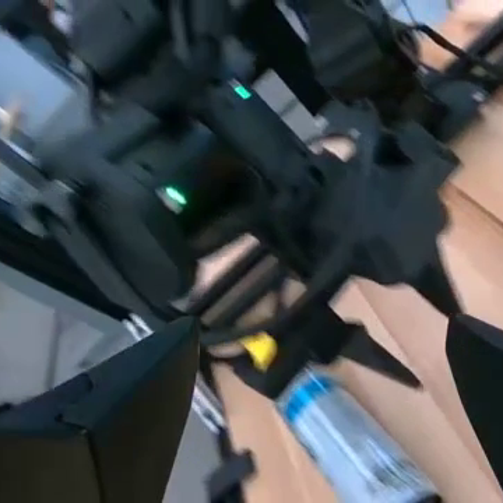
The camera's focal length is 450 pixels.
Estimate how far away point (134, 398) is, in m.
0.071
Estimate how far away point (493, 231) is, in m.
0.396
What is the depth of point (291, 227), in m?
0.231
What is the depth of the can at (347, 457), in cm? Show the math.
True span ≈ 5.3 cm
Edge pixels: (325, 477), (381, 428)
Span in pixels = √((381 - 325)² + (477 - 428)²) = 74 px
Distance from the camera = focal length × true span / span in pixels = 450 × 5.3 / 74 = 32.2 cm
